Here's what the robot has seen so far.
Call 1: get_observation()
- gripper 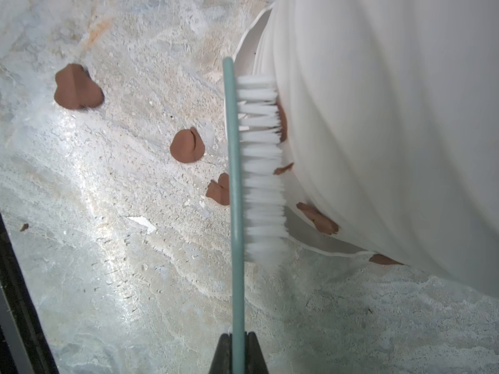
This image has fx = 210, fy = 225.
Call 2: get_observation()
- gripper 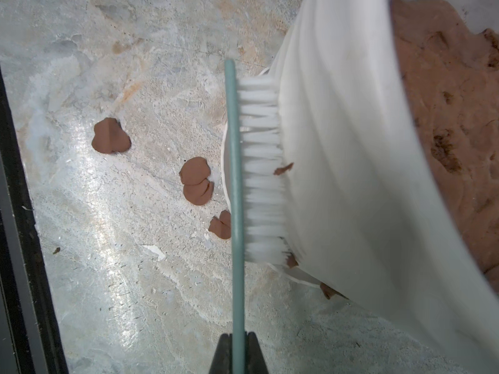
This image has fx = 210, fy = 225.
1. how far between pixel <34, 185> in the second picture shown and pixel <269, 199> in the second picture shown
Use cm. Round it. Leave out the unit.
20
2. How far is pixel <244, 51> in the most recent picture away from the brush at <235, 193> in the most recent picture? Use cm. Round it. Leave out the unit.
18
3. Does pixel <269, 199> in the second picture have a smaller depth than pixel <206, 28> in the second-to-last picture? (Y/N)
Y
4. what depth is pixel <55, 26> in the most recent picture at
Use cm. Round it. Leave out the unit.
16
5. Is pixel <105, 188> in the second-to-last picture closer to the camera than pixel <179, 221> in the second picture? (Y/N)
Y
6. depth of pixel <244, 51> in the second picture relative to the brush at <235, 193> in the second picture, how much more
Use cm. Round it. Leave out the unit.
12
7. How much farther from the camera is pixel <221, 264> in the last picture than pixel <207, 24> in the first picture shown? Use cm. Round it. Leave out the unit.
4
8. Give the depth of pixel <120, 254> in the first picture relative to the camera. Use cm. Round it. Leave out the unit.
15
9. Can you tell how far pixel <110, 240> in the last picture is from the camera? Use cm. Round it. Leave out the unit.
17
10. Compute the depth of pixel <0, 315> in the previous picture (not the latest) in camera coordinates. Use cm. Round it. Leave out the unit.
13
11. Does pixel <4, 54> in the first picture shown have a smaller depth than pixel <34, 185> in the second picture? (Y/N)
Y
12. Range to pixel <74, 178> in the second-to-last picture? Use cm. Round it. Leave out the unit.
14
